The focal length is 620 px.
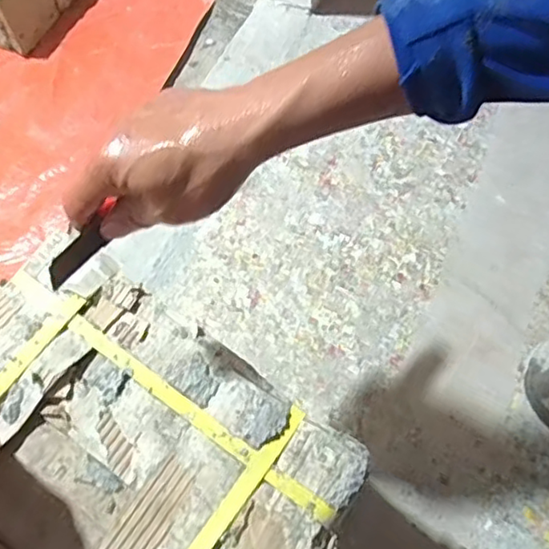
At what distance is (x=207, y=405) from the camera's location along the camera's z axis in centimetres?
46.5

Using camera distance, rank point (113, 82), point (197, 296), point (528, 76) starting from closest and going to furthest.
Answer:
point (528, 76) < point (197, 296) < point (113, 82)

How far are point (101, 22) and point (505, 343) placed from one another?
0.720m

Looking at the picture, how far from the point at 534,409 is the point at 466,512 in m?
0.118

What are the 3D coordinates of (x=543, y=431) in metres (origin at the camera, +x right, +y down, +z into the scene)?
(0.259, 0.149, 0.620)

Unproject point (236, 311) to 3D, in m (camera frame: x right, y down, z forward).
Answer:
(-0.040, 0.037, 0.658)

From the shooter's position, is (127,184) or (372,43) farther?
(127,184)

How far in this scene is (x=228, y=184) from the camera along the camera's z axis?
331 mm

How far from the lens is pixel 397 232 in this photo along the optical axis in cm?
70.1

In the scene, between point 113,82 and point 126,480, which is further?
point 113,82

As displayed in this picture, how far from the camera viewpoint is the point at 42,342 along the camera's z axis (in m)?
0.469

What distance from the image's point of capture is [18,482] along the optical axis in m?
0.441

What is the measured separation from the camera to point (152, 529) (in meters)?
0.432

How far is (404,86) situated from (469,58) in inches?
1.25

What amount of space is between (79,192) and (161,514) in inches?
9.00

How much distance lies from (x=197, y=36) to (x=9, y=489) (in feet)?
2.210

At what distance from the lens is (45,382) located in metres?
0.456

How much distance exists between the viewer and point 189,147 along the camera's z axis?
320mm

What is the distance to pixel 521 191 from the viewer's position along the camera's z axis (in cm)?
73.1

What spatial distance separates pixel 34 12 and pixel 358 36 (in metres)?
0.728

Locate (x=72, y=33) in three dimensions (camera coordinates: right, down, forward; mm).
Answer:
(-300, -360, 893)

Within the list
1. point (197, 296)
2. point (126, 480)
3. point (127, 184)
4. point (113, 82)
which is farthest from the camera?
point (113, 82)

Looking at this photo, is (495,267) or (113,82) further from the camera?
(113,82)
